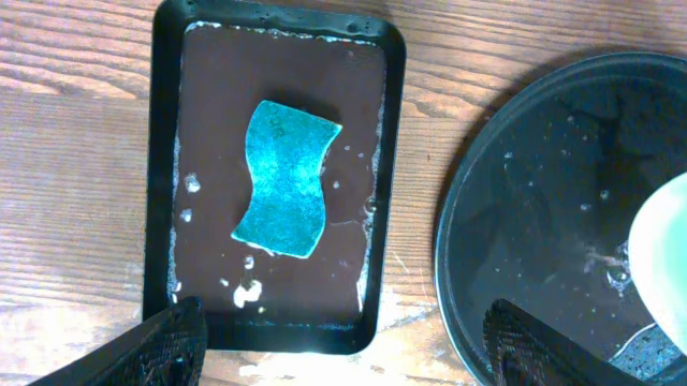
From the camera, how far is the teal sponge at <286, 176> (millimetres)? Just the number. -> 284
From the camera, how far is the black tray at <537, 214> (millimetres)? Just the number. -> 328
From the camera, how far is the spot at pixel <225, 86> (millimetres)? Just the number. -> 292
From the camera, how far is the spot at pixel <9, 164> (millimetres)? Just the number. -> 288
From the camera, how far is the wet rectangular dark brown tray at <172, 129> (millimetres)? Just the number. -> 286
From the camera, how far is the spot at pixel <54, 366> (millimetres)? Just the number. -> 308
